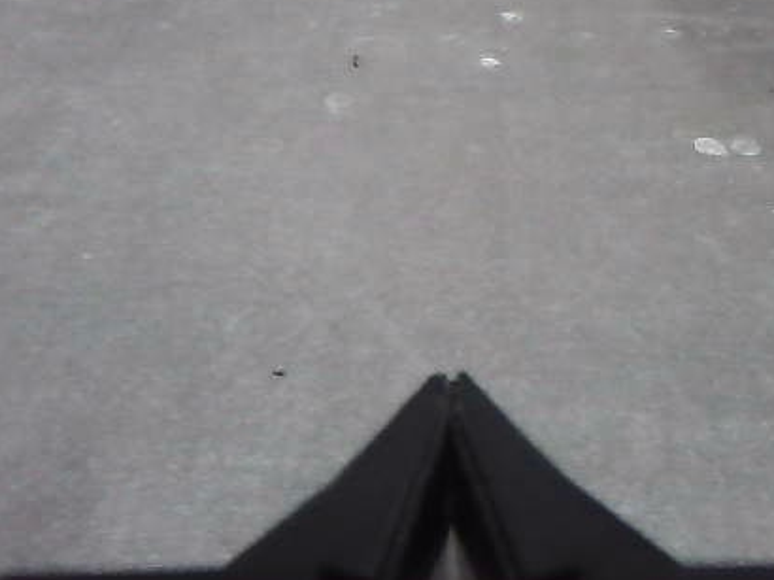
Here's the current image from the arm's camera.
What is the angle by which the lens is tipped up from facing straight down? 50°.
